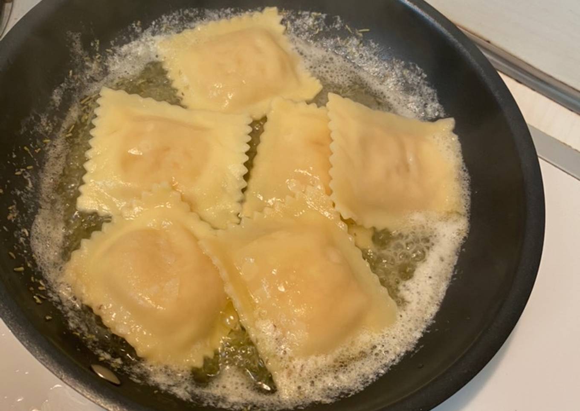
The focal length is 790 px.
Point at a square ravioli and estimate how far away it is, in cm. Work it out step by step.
Position in the image: (299, 280)
Opposite edges: (243, 218), (351, 340)
Span in the image = √((351 − 243)² + (340 − 218)²) = 163 px
True span ≈ 7.0 cm
Distance = focal length × true span ÷ span in the image = 790 × 7.0 ÷ 163 = 33.9 cm
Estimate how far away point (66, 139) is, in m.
0.380
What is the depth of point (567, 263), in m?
0.365
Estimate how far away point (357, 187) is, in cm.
36.5
